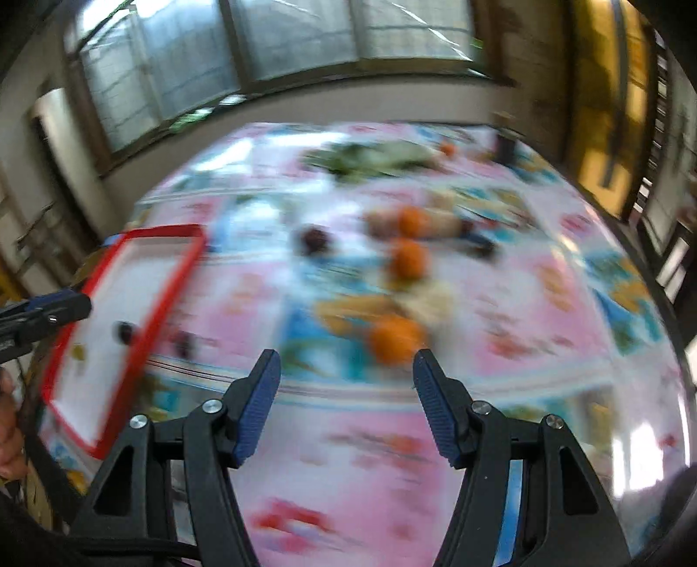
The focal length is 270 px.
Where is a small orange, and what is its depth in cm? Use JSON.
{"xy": [395, 337], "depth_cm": 15.8}
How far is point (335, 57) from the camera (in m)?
0.989
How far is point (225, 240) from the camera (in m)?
0.311
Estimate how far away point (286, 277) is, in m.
0.247
